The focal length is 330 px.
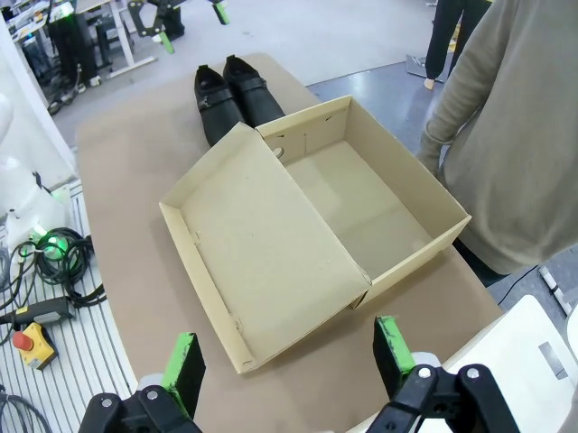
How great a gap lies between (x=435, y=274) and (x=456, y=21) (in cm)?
227.4

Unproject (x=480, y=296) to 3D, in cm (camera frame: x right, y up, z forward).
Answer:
(34.1, -13.1, 51.1)

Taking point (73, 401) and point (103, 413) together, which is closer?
point (103, 413)

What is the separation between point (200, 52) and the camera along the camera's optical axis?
2.580 meters

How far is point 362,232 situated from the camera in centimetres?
58.2

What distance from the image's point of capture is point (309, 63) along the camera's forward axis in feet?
8.178

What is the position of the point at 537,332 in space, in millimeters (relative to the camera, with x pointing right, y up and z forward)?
(360, -158, 360)

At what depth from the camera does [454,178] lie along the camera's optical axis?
2.153 feet

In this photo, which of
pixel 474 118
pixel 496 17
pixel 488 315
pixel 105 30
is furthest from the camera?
pixel 105 30

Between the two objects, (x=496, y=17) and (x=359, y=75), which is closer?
(x=496, y=17)

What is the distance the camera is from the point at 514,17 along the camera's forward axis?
1.169 ft

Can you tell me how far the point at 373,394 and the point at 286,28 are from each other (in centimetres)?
325.9

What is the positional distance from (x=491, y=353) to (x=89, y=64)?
9.893 ft

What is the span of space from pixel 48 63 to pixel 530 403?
3937mm

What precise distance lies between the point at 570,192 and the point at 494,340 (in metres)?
0.274

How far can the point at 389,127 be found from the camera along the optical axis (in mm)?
2082

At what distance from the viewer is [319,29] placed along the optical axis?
112.93 inches

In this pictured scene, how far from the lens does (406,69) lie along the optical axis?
2.513 meters

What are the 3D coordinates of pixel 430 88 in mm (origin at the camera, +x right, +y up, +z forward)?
(1165, 1116, 2394)

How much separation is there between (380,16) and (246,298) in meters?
3.812

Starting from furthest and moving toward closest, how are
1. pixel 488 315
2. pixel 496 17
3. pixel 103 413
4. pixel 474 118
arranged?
pixel 474 118
pixel 488 315
pixel 496 17
pixel 103 413

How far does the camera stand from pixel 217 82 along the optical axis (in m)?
0.686

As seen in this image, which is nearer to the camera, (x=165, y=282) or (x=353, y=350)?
(x=353, y=350)
